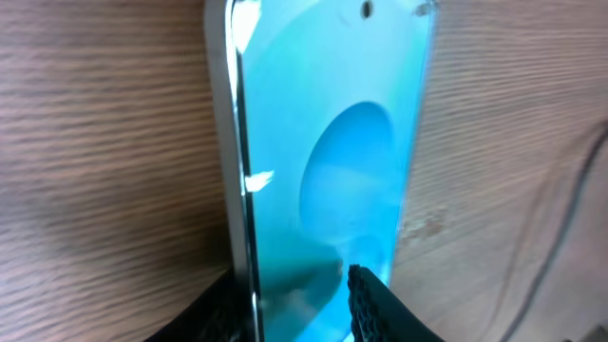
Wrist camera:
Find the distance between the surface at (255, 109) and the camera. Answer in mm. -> 67 mm
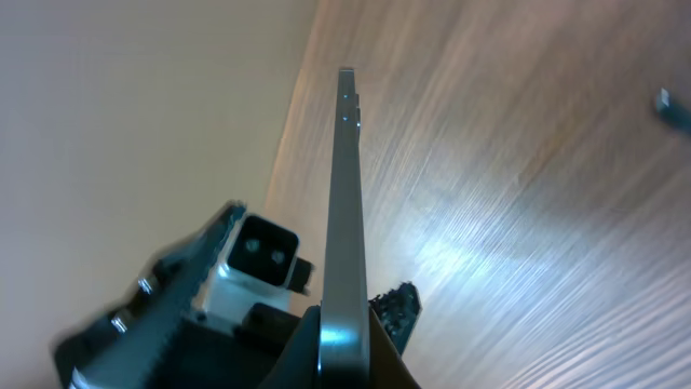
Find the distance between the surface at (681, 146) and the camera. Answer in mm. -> 258 mm
